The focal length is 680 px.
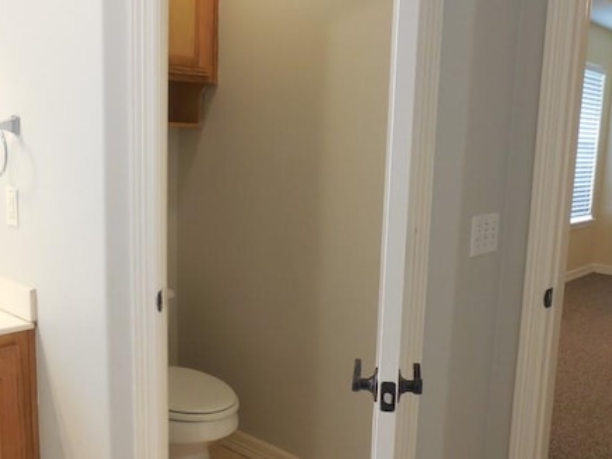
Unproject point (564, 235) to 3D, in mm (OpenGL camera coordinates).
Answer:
(768, -16, -1957)

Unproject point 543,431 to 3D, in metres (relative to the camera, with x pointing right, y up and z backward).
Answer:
(0.73, -0.62, -2.02)

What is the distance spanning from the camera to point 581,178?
254 inches

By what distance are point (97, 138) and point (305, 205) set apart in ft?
3.28

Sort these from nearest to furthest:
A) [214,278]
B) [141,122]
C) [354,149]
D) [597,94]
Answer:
1. [141,122]
2. [354,149]
3. [214,278]
4. [597,94]

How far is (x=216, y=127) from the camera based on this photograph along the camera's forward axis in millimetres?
2860

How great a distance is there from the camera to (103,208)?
1746 millimetres

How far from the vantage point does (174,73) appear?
8.70 feet

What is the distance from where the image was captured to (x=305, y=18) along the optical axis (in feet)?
8.24

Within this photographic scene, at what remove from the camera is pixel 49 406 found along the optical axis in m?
2.09

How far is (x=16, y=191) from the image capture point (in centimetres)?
208

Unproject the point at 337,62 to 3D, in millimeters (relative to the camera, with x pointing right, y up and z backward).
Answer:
(114, 594, -2421)

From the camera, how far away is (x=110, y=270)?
1771mm

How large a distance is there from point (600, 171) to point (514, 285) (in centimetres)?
527

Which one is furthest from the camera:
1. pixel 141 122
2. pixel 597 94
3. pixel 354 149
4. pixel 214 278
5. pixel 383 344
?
pixel 597 94

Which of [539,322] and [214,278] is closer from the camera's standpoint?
[539,322]

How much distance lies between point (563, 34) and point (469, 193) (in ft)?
1.67

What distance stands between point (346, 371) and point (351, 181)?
2.33ft

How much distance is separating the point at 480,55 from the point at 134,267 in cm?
106

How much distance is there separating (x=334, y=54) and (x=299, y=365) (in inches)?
47.2

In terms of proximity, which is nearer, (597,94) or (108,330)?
(108,330)

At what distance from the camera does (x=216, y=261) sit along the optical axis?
2947mm

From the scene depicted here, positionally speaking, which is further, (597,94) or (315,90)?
(597,94)
